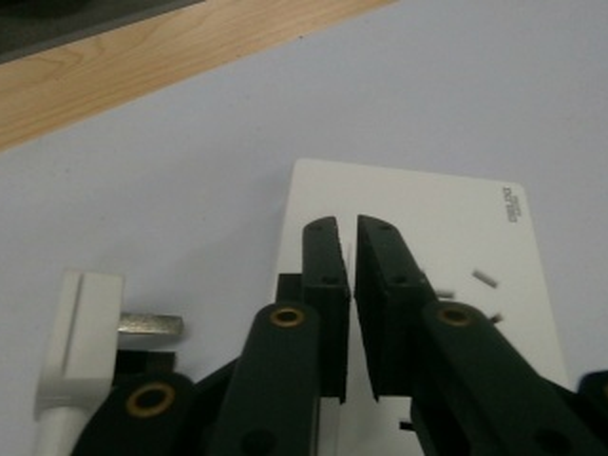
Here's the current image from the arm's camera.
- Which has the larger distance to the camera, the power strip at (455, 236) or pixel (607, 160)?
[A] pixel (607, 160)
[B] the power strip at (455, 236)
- [A]
